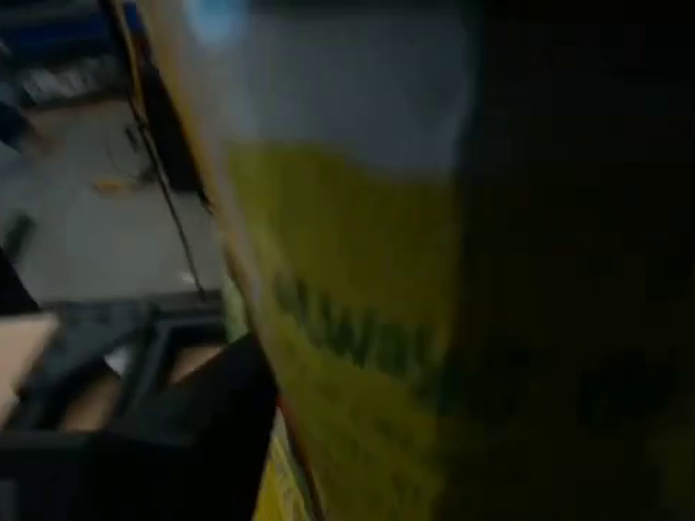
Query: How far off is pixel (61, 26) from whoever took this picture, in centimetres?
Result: 313.1 cm
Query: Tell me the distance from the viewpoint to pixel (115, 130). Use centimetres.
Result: 307.0 cm
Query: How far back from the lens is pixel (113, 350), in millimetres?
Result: 277 mm
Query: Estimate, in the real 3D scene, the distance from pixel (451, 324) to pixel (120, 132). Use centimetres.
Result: 345.0 cm
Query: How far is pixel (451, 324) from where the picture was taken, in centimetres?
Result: 4.9 cm
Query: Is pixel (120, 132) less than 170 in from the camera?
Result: yes
